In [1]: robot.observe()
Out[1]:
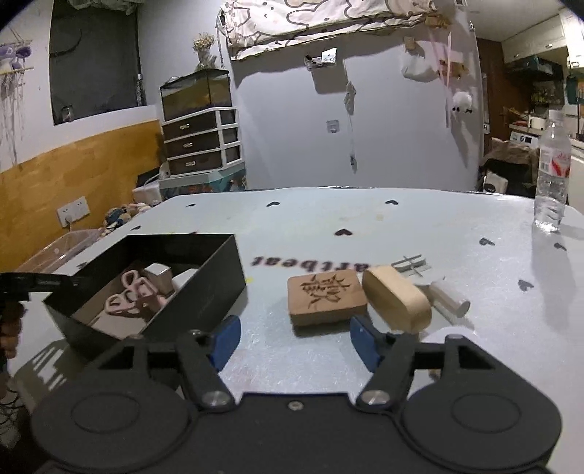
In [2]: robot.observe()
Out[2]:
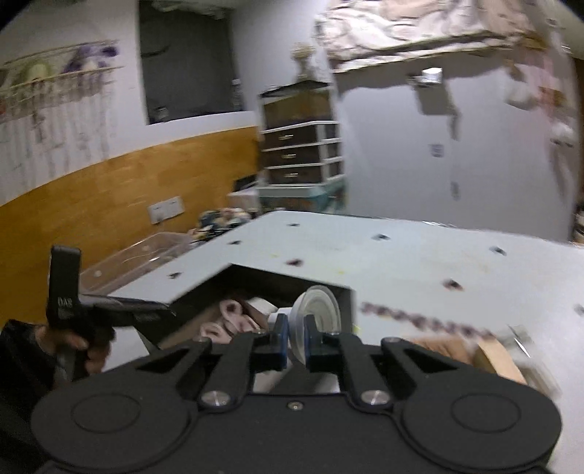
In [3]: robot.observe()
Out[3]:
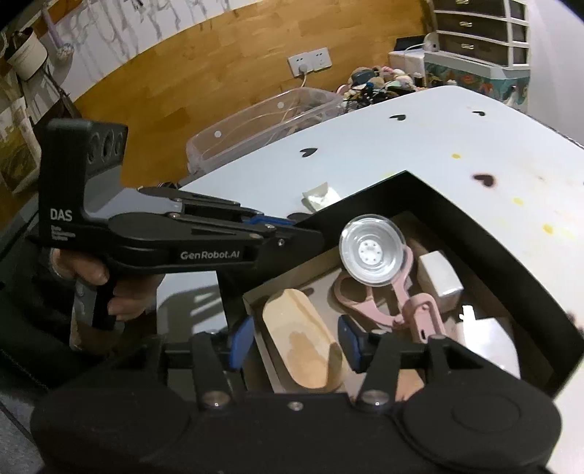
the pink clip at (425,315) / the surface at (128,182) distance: 1.129 metres
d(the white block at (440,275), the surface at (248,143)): 0.460 metres
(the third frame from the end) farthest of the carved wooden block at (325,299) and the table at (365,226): the table
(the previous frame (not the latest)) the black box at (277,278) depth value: 0.346 metres
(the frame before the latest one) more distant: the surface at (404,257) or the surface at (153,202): the surface at (153,202)
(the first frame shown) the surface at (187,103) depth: 1.040 metres
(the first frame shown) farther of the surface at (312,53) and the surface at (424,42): the surface at (312,53)
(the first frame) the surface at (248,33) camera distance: 0.918 metres
